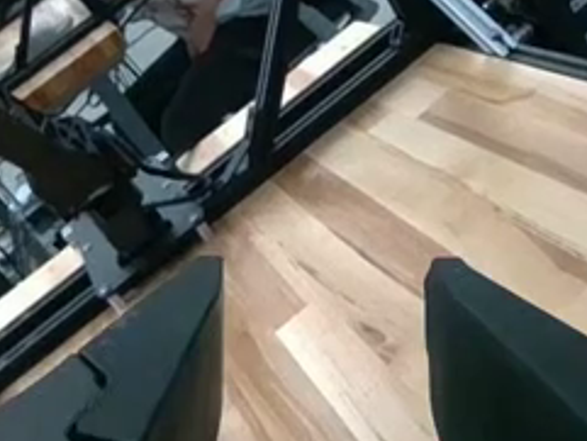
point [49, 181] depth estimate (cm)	71.4
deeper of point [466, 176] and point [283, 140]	point [283, 140]
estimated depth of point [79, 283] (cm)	81.4
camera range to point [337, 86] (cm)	85.0
